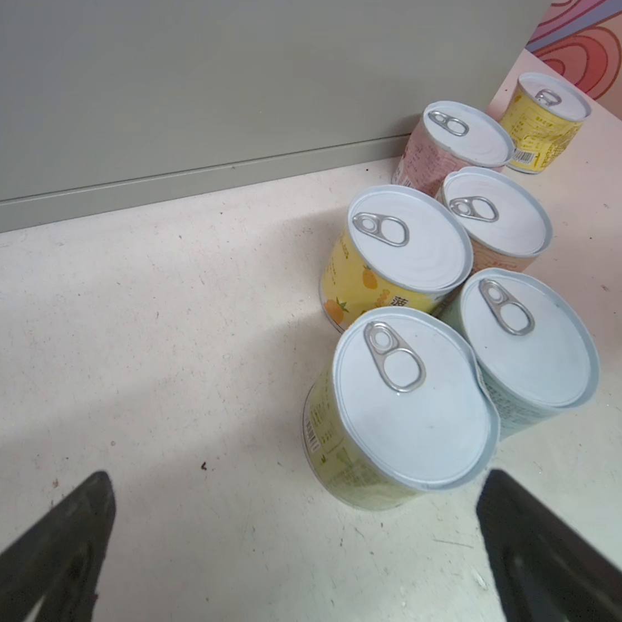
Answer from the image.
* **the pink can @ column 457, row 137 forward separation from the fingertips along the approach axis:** 23.8 cm
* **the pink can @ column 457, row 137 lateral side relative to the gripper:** Right
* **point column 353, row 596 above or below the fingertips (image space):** Below
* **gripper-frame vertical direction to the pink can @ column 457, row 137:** Up
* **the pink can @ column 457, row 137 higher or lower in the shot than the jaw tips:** Higher
